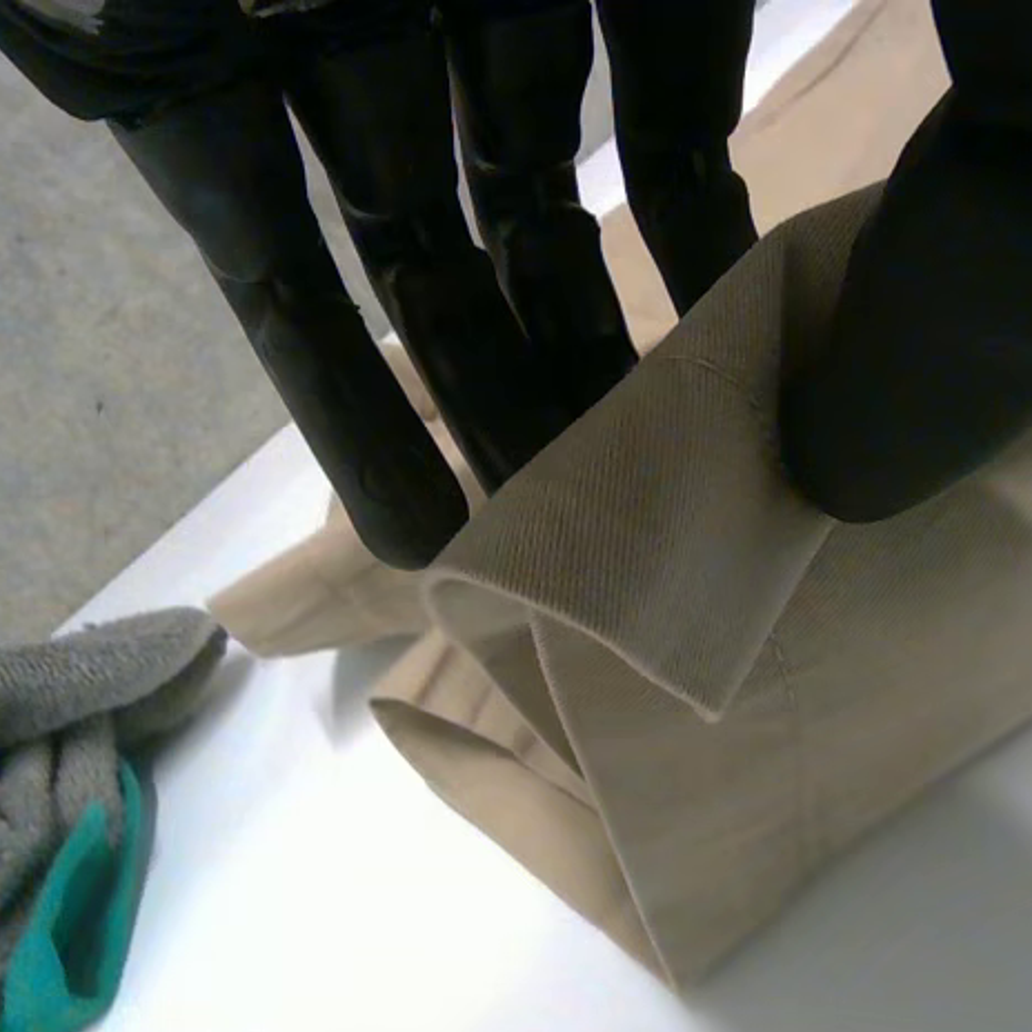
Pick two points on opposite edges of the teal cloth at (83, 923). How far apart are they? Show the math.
Real size ~ 3.0 cm
Endpoints: (36, 903), (128, 943)
Size in pixels = sqrt((128 - 36)**2 + (943 - 903)**2) = 100 px
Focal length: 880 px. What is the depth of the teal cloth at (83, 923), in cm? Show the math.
Distance = focal length * real size / size in pixels = 880 * 3.0 / 100 = 26.4 cm
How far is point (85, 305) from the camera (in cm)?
63.5
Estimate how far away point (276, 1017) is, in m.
0.227
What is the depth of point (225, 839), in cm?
29.8
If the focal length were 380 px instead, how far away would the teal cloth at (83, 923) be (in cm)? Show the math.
Distance = focal length * real size / size in pixels = 380 * 3.0 / 100 = 11.4 cm
